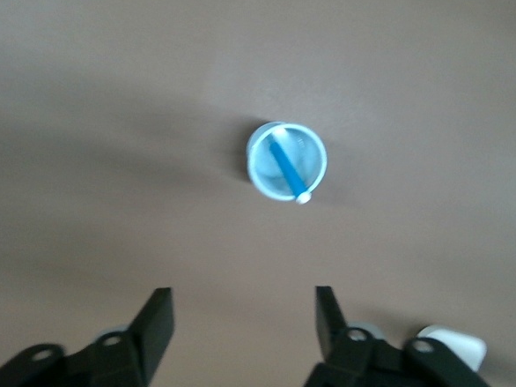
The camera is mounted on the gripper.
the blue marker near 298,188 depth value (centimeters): 39.0
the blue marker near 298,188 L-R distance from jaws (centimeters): 4.9 right
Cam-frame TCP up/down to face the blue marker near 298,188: up
